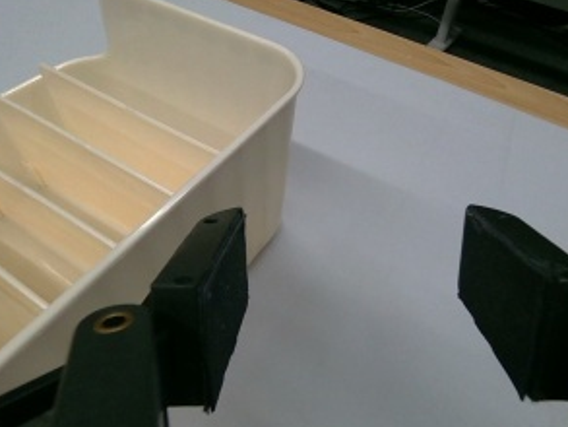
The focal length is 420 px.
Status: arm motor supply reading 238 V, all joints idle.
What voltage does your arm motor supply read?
238 V
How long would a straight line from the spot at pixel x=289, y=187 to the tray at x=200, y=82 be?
7.7 cm
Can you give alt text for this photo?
A robot's open gripper beside a cream plastic container with dividers on a pale tabletop.
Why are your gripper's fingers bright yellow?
They aren't yellow; the gripper fingers in view are black.
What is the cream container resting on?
The cream container is resting on a pale, flat tabletop surface.
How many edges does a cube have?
12 edges
